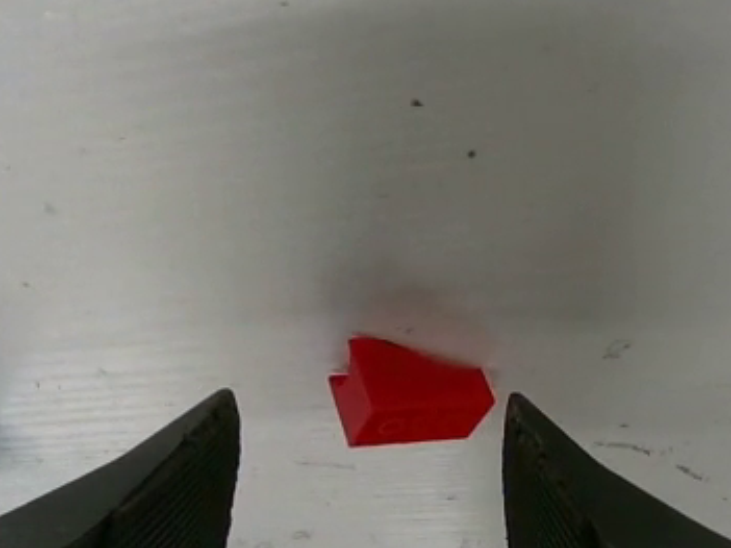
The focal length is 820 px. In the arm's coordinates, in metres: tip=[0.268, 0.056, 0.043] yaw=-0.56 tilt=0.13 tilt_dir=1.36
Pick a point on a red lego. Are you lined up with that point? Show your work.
Red lego: at (405, 394)
Spot straight below the gripper: (380, 285)
Offset right in the image ≈ 0.006 m
Offset up in the image ≈ -0.021 m
Image right, in the arm's axes = (cos(yaw), sin(yaw)) = (cos(-0.56), sin(-0.56)) = (0.847, -0.531)
Image up, in the arm's axes = (-sin(yaw), cos(yaw)) = (0.531, 0.847)
Move = offset right × image right + offset up × image up = 0.006 × (0.847, -0.531) + (-0.021) × (0.531, 0.847) = (-0.006, -0.021) m
Target = tip + move = (0.268, 0.056) + (-0.006, -0.021) = (0.262, 0.035) m
Distance to move = √((-0.006)² + (-0.021)²) = 0.022 m
Lined up (within 0.02 m)? 0.022 ≥ 0.02, so no
